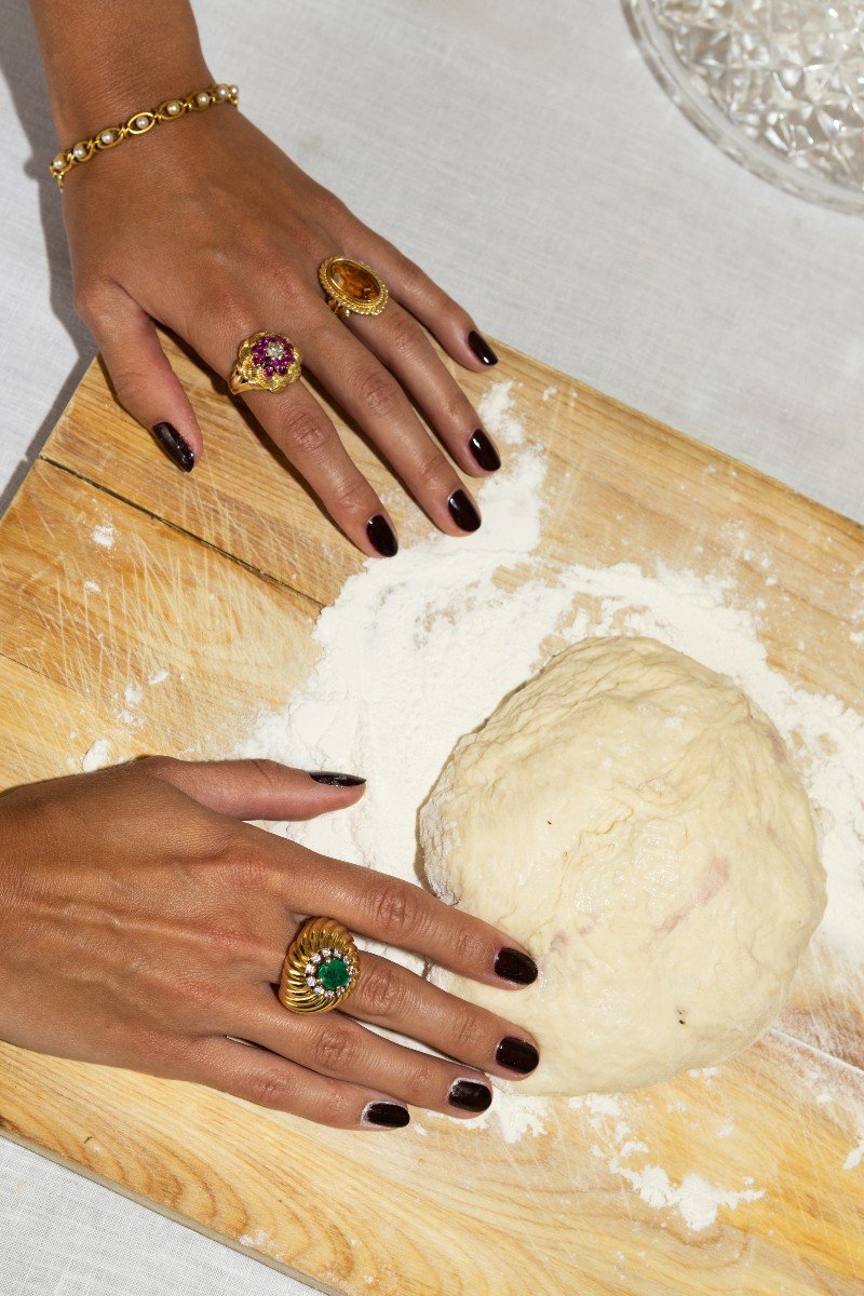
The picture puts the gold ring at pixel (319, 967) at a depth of 45 centimetres.
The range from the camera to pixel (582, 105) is 62 centimetres.
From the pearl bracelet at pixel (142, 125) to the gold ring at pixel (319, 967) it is 27 centimetres.
